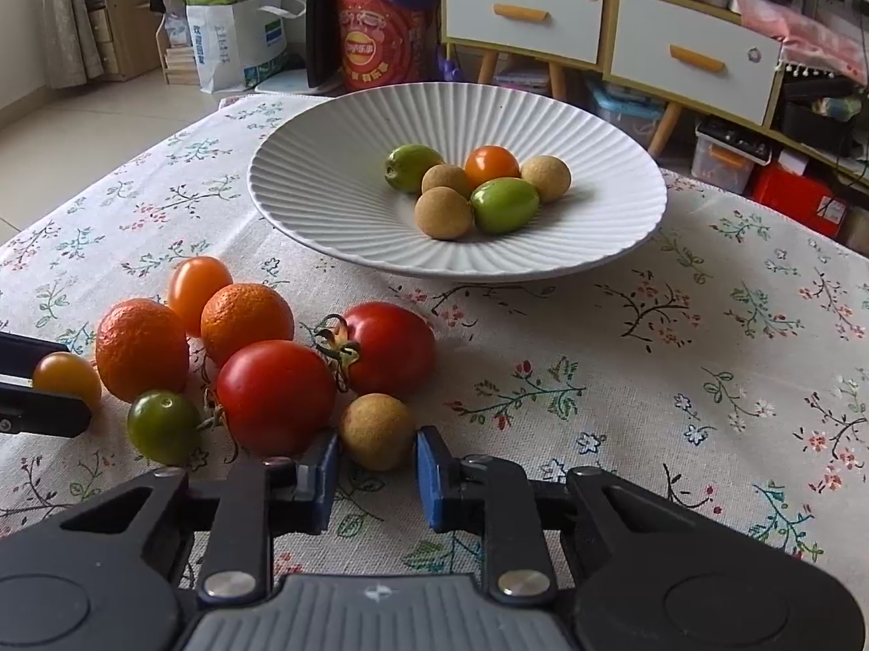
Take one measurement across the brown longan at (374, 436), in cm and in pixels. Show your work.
Physical size ≈ 2.4 cm
Opposite edges: (365, 469), (387, 395)
Apparent size = √((387 - 365)² + (469 - 395)²) = 77 px
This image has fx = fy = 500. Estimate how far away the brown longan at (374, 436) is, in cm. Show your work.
Depth = focal length · physical size / apparent size = 500 · 2.4 / 77 = 15.6 cm
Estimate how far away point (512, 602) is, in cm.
5.2
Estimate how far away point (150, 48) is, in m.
1.735
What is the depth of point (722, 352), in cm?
18.6
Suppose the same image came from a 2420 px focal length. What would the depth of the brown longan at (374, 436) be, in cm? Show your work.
Depth = focal length · physical size / apparent size = 2420 · 2.4 / 77 = 75.4 cm
